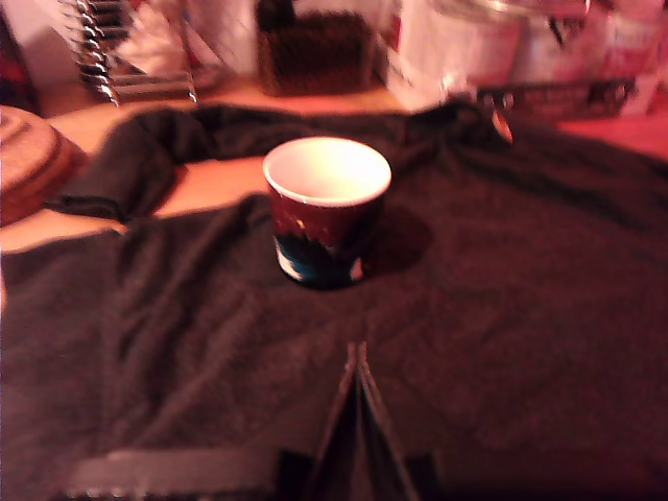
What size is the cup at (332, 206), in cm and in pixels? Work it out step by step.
Real size ≈ 10.6 cm
Edges: (321, 136), (345, 284)
Apparent size = √((345 - 321)² + (284 - 136)²) = 150 px
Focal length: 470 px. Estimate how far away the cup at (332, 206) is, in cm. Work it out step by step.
Distance = focal length · real size / apparent size = 470 · 10.6 / 150 = 33.2 cm
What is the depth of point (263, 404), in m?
0.25
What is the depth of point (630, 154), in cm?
46.1
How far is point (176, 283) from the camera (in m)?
0.31
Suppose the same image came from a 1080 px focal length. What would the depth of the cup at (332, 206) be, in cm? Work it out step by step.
Distance = focal length · real size / apparent size = 1080 · 10.6 / 150 = 76.3 cm
